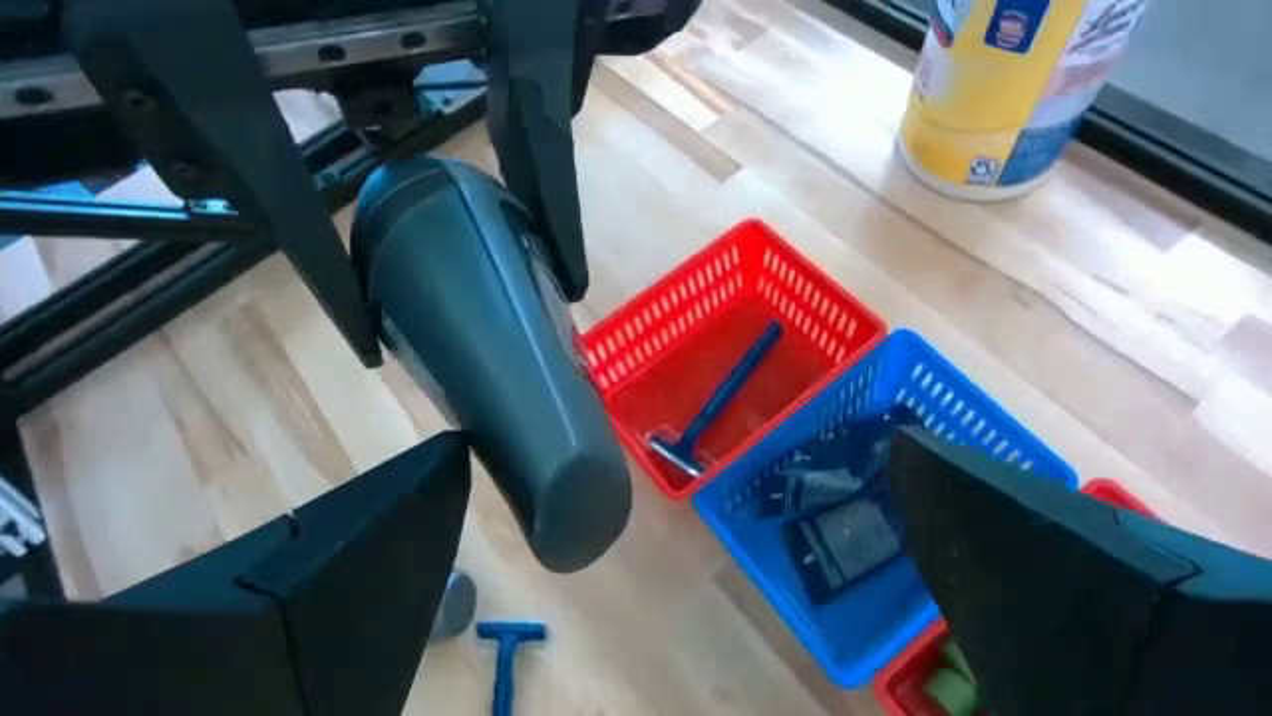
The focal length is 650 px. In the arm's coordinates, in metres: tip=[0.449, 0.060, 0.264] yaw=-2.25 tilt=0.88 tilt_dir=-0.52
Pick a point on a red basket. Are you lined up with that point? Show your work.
Red basket: at (831, 301)
Going straight down, the gripper lands at: (755, 636)
Gap right in the picture ≈ 0.062 m
Gap up in the picture ≈ 0.173 m
Picture right, in the arm's axes = (cos(yaw), sin(yaw)) = (cos(-2.25), sin(-2.25)) = (-0.628, -0.778)
Picture up, in the arm's axes = (-sin(yaw), cos(yaw)) = (0.778, -0.628)
Move = gap right × picture right + gap up × picture up = 0.062 × (-0.628, -0.778) + 0.173 × (0.778, -0.628) = (0.096, -0.157) m
Goal = tip + move = (0.449, 0.060) + (0.096, -0.157) = (0.545, -0.097) m
Distance to move = √(0.096² + (-0.157)²) = 0.184 m
Lined up (within 0.02 m)? 0.184 ≥ 0.02, so no
